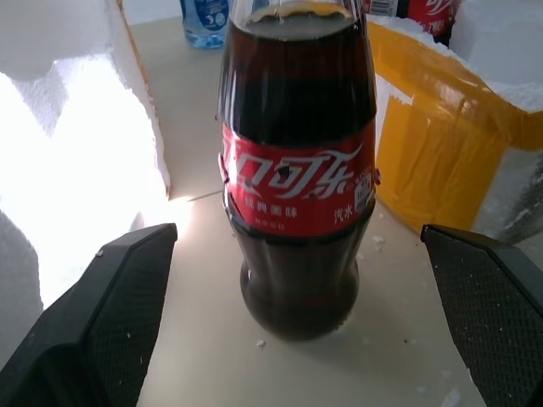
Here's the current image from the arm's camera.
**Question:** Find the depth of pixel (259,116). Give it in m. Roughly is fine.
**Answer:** about 0.10 m

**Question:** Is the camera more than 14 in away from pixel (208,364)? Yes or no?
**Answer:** no

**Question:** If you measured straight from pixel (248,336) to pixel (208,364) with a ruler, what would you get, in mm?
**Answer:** about 23 mm

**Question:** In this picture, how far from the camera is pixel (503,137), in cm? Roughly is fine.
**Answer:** about 14 cm

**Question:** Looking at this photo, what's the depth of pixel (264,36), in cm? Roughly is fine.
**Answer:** about 9 cm

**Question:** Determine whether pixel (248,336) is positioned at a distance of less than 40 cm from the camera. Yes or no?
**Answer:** yes

